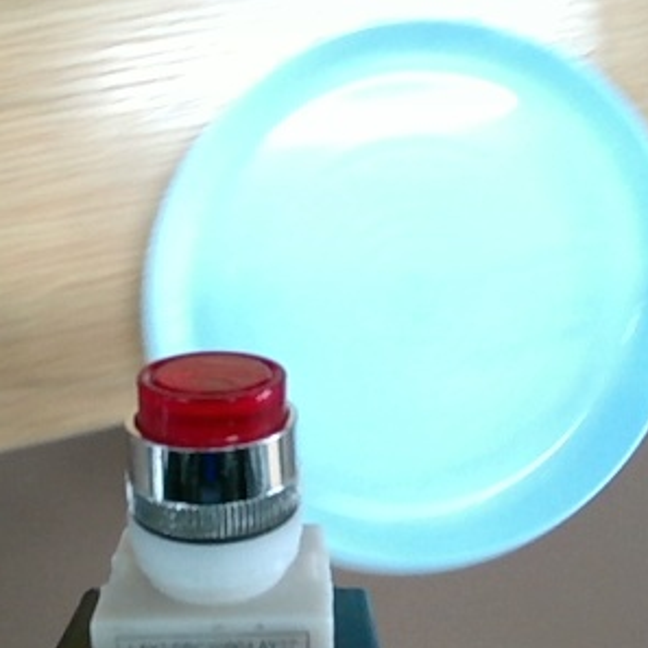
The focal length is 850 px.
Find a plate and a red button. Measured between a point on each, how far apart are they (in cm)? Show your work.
Plate: at (430, 219), depth ≈ 29.3 cm
Red button: at (208, 400), depth ≈ 12.3 cm
Gap in the image plane ≈ 7.8 cm
Depth gap = 29.3 - 12.3 = 17.0 cm
Distance = sqrt(gap in the image plane^2 + depth gap^2) = sqrt(7.8^2 + 17.0^2) = 18.7 cm
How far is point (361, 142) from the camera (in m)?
0.29
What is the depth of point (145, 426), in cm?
12.8
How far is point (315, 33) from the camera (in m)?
0.28
